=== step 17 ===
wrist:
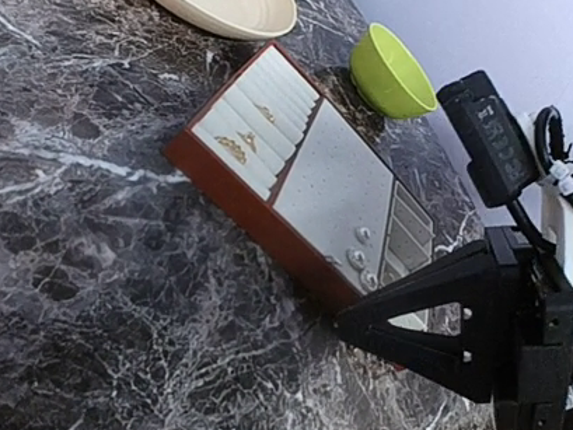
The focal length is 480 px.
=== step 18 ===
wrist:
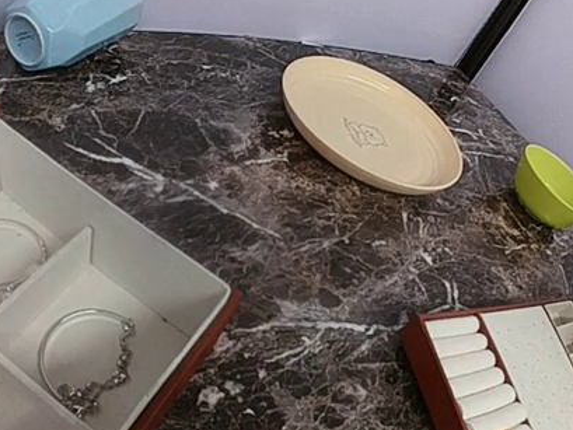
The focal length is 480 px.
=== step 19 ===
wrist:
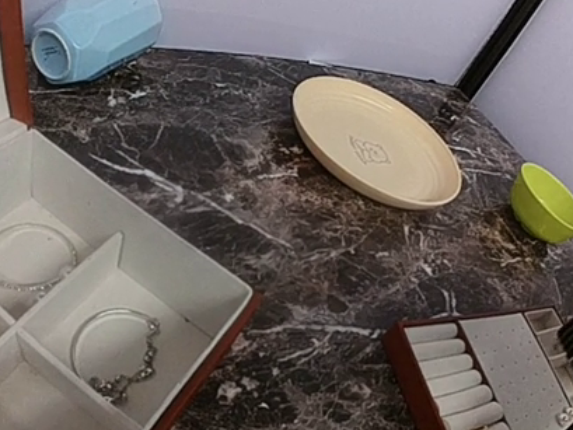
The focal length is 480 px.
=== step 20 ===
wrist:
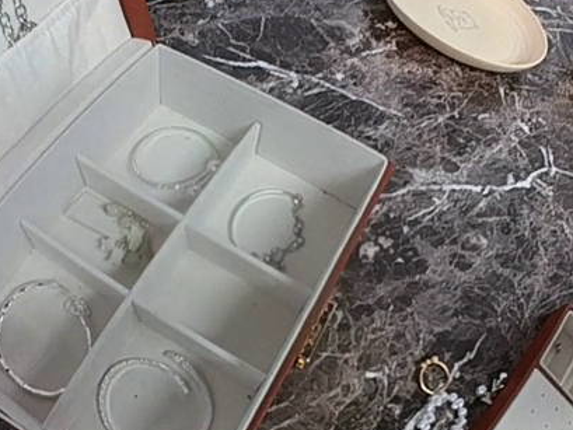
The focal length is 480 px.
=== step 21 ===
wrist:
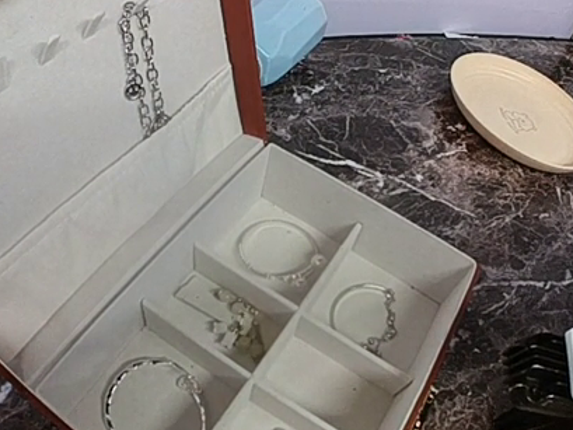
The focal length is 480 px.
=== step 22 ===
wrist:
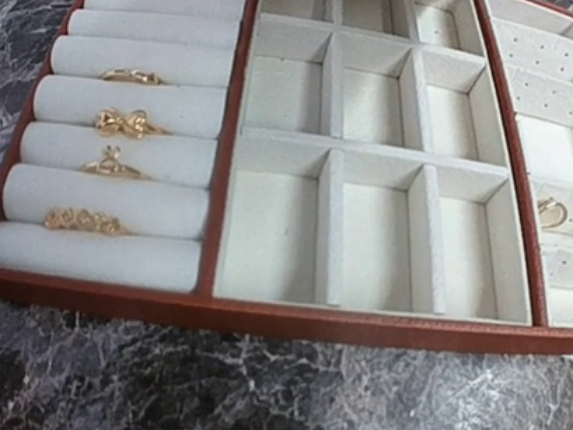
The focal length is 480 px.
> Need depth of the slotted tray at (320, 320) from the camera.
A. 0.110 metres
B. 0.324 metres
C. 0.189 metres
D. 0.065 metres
A
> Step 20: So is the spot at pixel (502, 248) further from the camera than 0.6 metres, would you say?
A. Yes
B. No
B
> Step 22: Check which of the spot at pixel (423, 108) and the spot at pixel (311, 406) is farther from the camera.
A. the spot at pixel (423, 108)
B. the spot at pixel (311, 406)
A
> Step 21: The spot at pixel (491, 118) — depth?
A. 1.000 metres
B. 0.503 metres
B
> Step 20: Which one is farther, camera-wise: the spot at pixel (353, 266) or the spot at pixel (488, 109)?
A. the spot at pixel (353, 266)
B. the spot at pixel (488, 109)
B
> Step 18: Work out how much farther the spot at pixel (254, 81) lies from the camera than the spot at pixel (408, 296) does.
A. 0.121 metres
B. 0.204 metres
A
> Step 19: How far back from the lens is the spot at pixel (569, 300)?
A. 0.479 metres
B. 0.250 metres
A
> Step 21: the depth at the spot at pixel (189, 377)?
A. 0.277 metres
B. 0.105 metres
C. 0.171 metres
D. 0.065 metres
A
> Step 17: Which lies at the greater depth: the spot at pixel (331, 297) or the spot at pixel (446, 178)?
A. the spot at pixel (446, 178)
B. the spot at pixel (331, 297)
A
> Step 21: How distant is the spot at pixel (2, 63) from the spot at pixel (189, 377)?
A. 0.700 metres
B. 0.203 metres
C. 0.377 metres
B
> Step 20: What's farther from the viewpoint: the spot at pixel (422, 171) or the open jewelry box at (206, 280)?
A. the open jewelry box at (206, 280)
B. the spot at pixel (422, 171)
B
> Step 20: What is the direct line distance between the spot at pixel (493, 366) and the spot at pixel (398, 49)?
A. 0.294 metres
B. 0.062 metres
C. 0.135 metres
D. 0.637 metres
A
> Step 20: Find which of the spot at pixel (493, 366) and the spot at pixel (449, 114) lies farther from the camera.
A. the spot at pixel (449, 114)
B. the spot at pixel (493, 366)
A
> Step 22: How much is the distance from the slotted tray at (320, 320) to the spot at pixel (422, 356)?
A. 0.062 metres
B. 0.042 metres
B
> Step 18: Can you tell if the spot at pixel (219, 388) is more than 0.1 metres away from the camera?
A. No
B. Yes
B
